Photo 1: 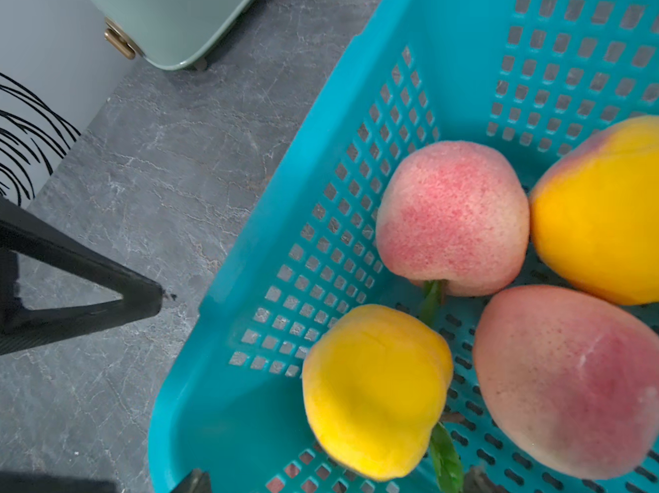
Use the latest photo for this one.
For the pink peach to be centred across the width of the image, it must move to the left.
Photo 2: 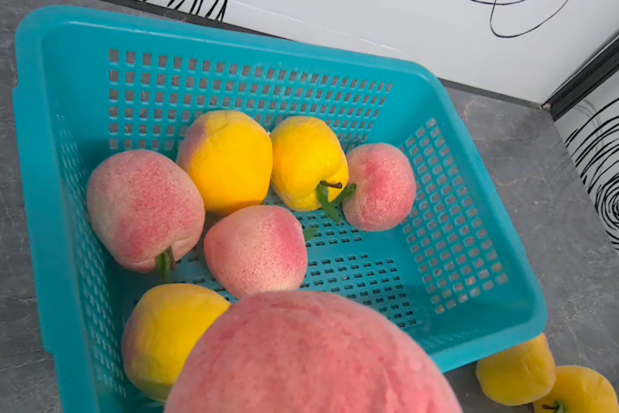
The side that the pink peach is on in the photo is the left.
